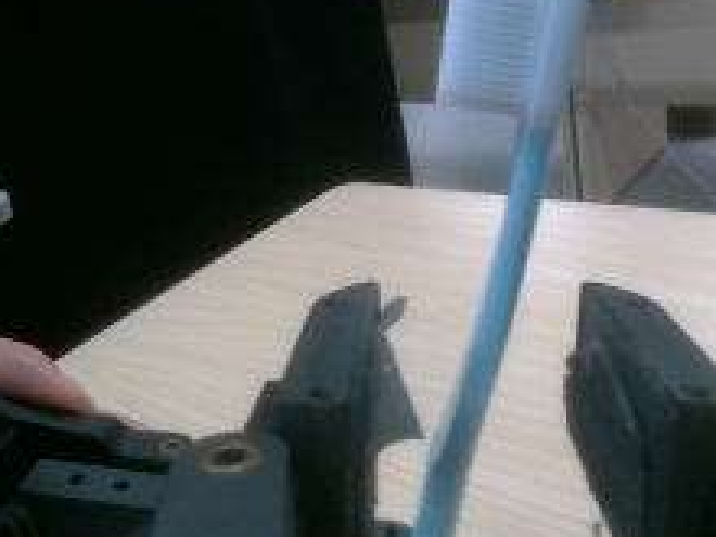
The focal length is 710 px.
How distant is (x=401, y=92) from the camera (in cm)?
187.2

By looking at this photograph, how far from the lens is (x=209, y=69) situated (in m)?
1.364

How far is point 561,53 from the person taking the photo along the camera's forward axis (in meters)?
0.082

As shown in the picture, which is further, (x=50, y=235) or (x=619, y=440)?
(x=50, y=235)

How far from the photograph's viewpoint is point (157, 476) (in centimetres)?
16.2

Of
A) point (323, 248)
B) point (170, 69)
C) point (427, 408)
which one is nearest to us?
point (427, 408)

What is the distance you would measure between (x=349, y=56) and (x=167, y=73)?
346 mm

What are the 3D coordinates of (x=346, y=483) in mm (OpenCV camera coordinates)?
(-1, 22, 73)

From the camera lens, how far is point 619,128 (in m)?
1.715

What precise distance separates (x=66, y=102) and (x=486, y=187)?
4.156 feet

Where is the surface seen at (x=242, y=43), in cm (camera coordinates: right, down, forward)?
(-21.9, -43.4, 140.6)

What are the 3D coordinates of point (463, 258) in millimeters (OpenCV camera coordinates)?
(76, -7, 497)

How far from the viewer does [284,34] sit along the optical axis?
4.632ft

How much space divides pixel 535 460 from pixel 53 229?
1.058 meters

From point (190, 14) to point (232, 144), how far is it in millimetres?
248

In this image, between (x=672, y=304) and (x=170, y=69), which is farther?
(x=170, y=69)

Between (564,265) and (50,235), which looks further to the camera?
(50,235)

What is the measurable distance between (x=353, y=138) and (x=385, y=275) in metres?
1.032

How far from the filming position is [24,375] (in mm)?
172

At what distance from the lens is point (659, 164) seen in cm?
190.0

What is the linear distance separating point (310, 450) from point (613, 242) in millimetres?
436

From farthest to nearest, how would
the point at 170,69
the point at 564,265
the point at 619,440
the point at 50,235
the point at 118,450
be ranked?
the point at 170,69 → the point at 50,235 → the point at 564,265 → the point at 118,450 → the point at 619,440

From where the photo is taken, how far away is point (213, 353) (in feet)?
1.538
